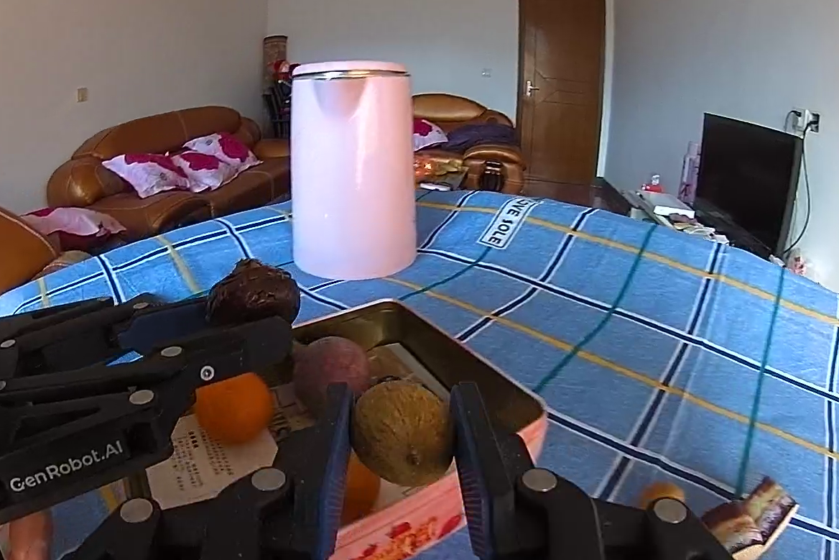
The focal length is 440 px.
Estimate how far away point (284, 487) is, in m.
0.073
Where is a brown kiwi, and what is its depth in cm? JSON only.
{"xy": [404, 433], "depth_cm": 10.3}
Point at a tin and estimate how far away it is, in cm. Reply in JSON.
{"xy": [415, 534], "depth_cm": 16.7}
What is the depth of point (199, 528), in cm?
6.5
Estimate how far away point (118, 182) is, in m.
2.023
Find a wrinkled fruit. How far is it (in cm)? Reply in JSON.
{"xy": [253, 297], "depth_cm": 15.3}
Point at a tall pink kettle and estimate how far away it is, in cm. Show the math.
Pixel: (354, 171)
Edge pixels: (290, 172), (414, 169)
Span in the image = √((414 − 290)² + (172 − 169)²) = 124 px
True span ≈ 12.5 cm
Depth = focal length × true span / span in the image = 440 × 12.5 / 124 = 44.4 cm
